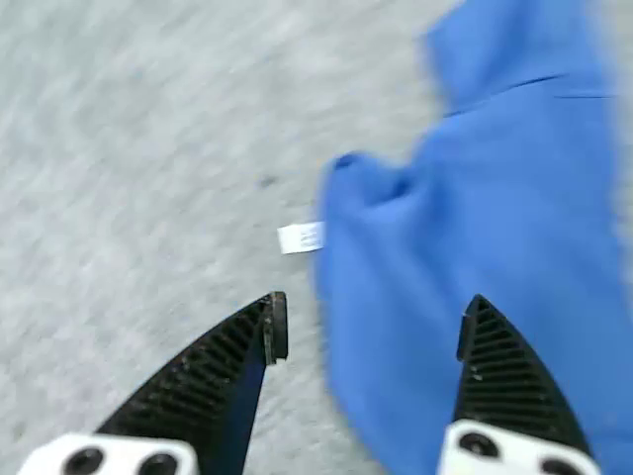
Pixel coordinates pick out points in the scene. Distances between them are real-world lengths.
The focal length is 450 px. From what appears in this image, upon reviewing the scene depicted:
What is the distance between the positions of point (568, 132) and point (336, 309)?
0.141m

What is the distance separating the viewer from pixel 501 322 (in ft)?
0.374

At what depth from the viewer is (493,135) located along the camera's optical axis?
0.218m

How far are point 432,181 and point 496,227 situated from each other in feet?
0.120

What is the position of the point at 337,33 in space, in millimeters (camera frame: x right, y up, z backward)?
(17, 106, -240)

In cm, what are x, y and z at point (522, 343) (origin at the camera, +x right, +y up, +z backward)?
(5.0, -2.6, -10.4)

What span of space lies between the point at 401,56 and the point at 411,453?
19.8 cm

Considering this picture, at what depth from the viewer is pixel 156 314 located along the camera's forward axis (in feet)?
0.756

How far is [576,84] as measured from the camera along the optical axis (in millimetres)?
220

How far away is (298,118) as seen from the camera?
0.777ft

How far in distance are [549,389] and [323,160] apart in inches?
6.51

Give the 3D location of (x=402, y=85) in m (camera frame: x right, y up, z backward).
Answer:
(0.051, 0.077, -0.238)

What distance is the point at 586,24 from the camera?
0.225 m

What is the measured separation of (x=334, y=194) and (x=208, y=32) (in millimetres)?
113

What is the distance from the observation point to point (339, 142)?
23.6cm

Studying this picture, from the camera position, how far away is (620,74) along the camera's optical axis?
0.774 feet

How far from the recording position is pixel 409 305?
0.693ft

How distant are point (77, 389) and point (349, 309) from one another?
0.144 metres
